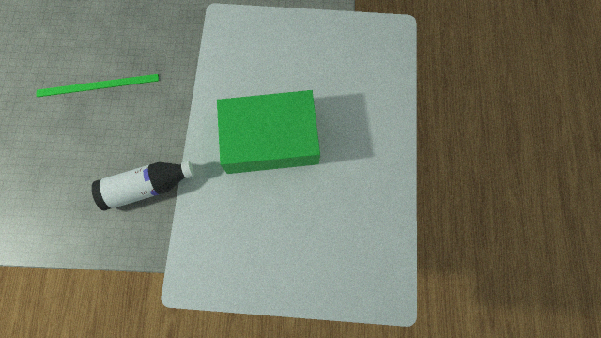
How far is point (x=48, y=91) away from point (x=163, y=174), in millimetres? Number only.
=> 326
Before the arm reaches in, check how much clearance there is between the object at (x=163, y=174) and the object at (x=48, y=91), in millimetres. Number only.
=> 183
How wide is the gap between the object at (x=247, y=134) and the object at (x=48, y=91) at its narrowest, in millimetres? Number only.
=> 153
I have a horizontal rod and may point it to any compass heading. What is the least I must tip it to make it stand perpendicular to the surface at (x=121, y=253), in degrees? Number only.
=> 90
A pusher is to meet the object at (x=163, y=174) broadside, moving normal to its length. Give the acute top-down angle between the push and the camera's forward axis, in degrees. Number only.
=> 17
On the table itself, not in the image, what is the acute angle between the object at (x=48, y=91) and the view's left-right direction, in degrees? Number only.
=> 8
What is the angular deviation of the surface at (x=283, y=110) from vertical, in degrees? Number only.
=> 90
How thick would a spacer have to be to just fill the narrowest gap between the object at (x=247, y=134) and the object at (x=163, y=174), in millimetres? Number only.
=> 57
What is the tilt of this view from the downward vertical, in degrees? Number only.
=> 15
